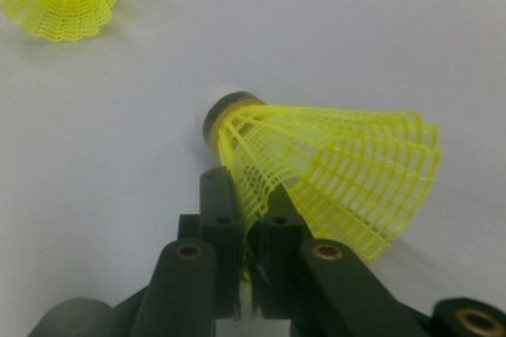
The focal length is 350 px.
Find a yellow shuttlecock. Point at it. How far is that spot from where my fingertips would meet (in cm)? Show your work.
Where the fingertips would meet: pixel (233, 193), depth ~ 11.2 cm
Yellow shuttlecock: pixel (61, 10), depth ~ 20.4 cm
Ahead = object depth - fingertip depth = 20.4 - 11.2 = 9.2 cm
Right of the fingertips ~ -9.4 cm
Down from the fingertips ~ -10.3 cm
Distance = sqrt(ahead**2 + right**2 + down**2) = sqrt(9.2**2 + (-9.4)**2 + (-10.3)**2) = 16.7 cm
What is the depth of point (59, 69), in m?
0.185
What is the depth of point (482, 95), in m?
0.153
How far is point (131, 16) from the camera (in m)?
0.206
